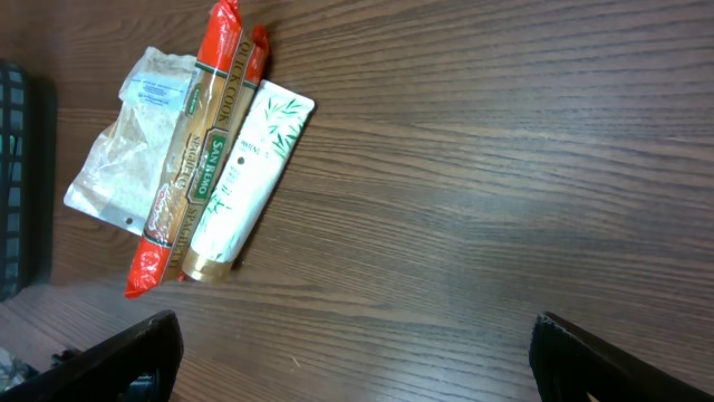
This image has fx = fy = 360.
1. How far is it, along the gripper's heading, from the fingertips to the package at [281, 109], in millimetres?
290 millimetres
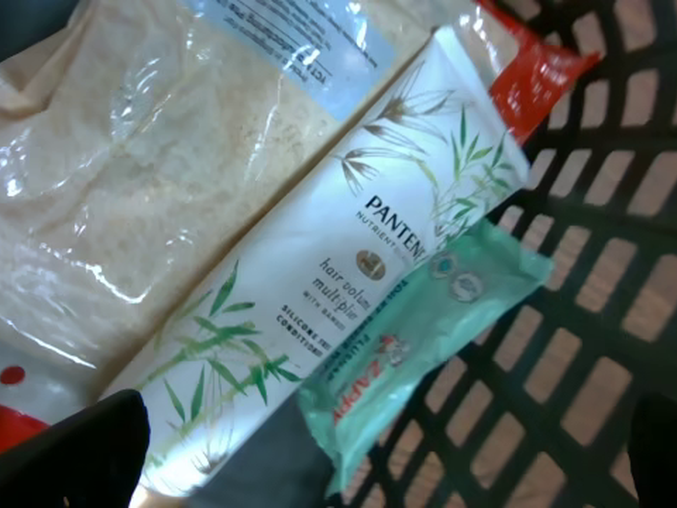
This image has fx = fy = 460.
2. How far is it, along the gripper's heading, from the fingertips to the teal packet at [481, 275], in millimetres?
98 millimetres
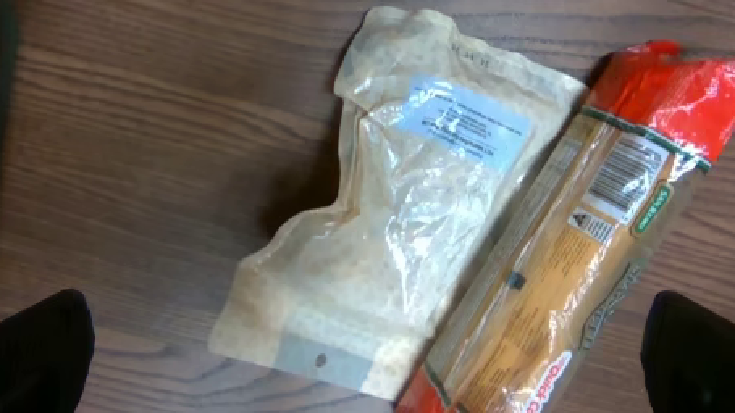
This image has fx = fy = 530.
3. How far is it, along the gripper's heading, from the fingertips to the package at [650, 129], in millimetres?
176 millimetres
